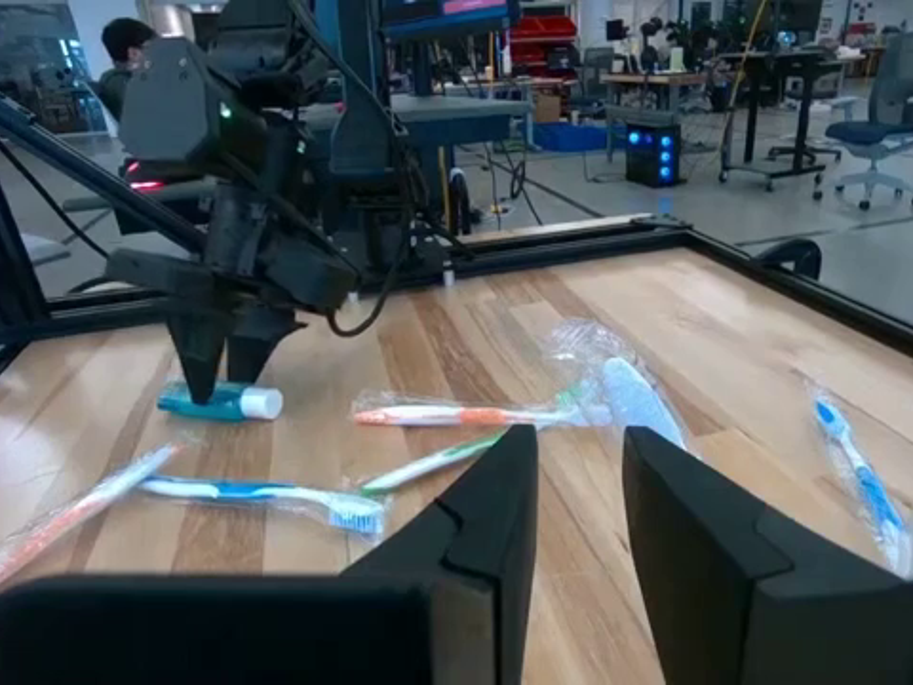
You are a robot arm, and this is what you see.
Fingertips: closer than 6 in to the toothbrush located at <354, 512>? Answer yes or no. no
